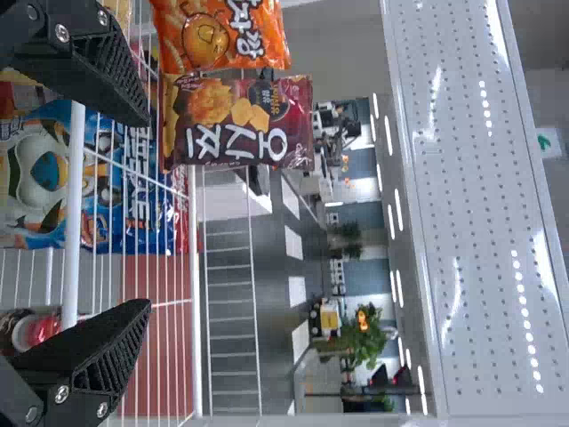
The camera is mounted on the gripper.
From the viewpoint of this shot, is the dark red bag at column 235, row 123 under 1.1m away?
Yes
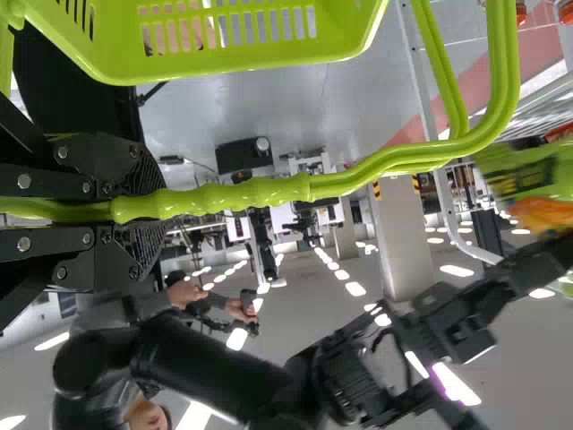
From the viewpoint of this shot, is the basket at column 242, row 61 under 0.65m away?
Yes
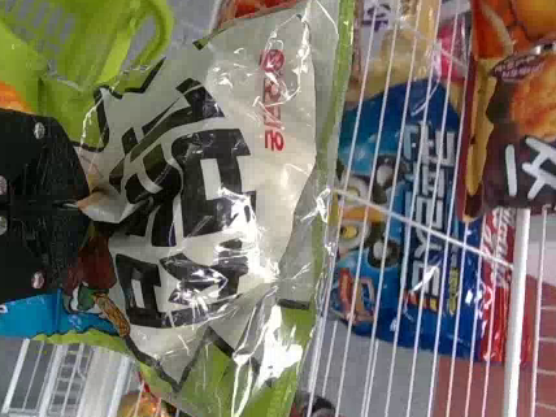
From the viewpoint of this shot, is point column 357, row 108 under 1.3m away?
Yes
